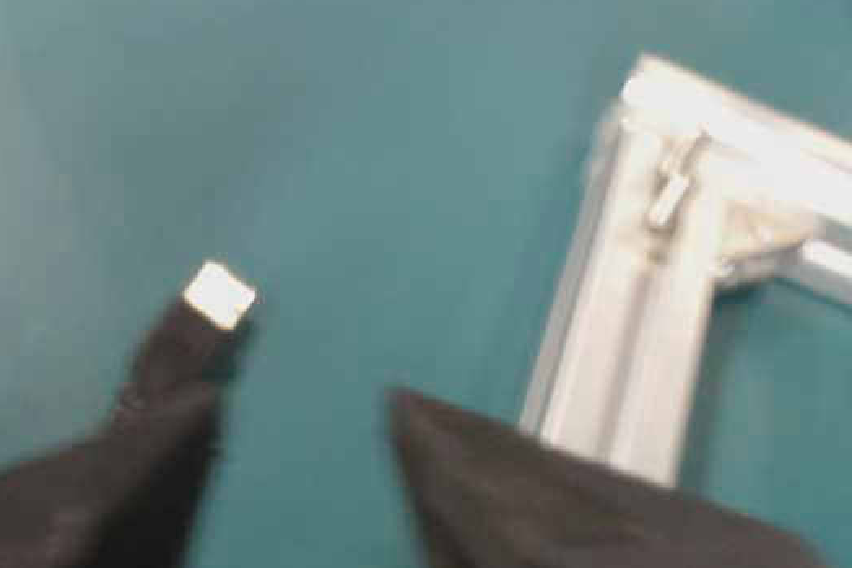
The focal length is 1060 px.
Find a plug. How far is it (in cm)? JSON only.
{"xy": [220, 292], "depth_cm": 23.6}
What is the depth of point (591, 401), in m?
0.22
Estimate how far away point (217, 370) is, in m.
0.23
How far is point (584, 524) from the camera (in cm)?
9.6
